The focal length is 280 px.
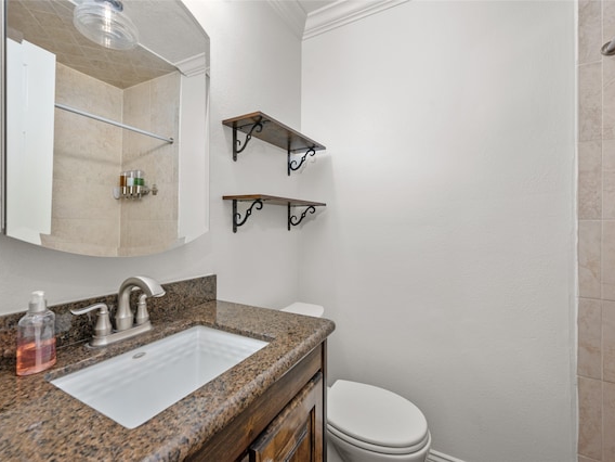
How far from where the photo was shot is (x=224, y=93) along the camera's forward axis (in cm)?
123

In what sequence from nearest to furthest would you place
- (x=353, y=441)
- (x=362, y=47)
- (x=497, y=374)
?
(x=353, y=441), (x=497, y=374), (x=362, y=47)

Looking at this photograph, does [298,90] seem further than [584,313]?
Yes

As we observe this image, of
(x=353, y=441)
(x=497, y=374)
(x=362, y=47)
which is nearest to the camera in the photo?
(x=353, y=441)

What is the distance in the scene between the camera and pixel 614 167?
1.14 metres

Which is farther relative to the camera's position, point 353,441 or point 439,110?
point 439,110

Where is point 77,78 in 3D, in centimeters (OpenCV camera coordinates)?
(-62, -41, 73)

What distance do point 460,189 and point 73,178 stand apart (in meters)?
1.52

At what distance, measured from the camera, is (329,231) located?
1.71 meters

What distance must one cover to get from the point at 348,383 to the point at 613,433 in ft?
3.35

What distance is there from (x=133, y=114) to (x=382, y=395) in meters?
1.53

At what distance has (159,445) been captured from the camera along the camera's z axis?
1.25 ft

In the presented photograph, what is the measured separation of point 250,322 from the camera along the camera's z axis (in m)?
0.88

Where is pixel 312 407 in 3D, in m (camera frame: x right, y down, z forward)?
(0.01, 0.51, 0.82)

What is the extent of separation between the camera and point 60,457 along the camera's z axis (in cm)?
36

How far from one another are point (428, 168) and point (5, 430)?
5.29 feet

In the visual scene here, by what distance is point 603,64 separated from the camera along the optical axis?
115 centimetres

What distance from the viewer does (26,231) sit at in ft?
2.05

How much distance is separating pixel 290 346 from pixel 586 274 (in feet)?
4.14

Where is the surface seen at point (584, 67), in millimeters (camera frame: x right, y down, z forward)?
(1108, -655, 1183)

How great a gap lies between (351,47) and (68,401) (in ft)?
6.27

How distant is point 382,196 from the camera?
5.14ft
